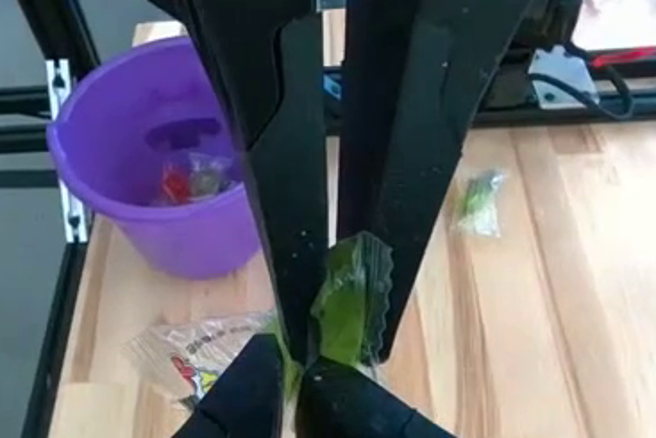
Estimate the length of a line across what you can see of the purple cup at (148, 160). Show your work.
Real span ≈ 17.0 cm
Endpoints: (105, 65), (201, 277)
Span in pixels = √((201 - 105)² + (277 - 65)²) = 233 px
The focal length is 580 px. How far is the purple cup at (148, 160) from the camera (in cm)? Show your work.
Distance = focal length × real span / span in pixels = 580 × 17.0 / 233 = 42.3 cm
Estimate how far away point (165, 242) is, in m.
0.39
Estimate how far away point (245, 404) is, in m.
0.08
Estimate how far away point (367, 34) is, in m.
0.09
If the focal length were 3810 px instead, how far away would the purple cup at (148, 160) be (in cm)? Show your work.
Distance = focal length × real span / span in pixels = 3810 × 17.0 / 233 = 278.0 cm
